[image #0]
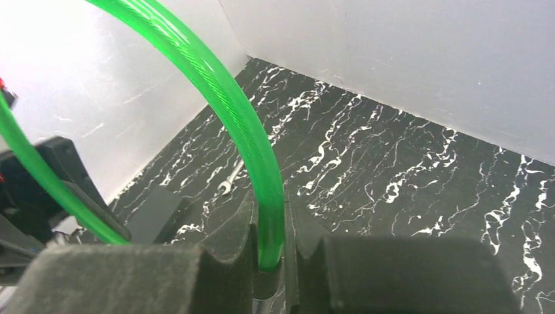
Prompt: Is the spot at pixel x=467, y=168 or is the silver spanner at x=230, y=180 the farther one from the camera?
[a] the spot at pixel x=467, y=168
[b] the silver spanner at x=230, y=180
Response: [b]

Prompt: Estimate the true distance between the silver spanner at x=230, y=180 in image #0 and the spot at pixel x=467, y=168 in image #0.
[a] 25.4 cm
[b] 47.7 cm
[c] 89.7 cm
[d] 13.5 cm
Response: [b]

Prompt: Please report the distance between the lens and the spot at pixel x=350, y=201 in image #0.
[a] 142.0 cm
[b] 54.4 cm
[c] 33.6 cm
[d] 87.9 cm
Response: [b]

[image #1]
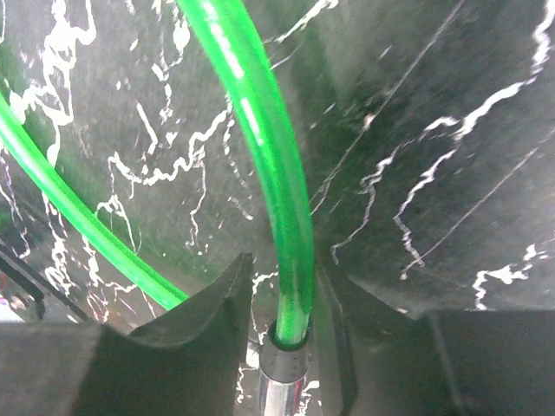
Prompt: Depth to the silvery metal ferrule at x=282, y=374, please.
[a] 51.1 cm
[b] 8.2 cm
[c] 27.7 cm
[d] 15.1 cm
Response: [d]

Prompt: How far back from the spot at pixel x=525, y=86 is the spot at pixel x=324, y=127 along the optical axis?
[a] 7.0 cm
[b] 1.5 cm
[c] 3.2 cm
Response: [c]

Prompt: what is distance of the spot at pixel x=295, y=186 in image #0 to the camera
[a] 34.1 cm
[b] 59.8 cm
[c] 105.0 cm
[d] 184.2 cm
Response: [b]

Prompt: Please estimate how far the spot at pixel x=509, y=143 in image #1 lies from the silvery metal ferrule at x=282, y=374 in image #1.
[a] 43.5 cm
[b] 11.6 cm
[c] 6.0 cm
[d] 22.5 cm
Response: [b]

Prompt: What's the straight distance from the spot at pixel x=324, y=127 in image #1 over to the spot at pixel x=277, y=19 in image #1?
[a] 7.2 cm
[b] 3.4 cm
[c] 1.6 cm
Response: [b]

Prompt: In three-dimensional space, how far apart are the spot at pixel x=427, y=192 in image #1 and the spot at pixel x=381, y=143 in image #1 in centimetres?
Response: 2.0 cm

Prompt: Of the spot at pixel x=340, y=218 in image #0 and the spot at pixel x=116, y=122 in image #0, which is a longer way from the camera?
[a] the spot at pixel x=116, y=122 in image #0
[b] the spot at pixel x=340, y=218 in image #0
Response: [a]

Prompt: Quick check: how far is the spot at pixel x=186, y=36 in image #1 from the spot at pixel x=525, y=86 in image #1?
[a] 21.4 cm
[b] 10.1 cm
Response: [b]

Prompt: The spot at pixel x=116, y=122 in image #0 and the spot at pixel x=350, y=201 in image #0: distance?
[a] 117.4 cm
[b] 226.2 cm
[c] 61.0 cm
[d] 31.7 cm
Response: [c]

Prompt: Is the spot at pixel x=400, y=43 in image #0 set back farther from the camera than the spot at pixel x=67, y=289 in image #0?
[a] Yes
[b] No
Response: [a]

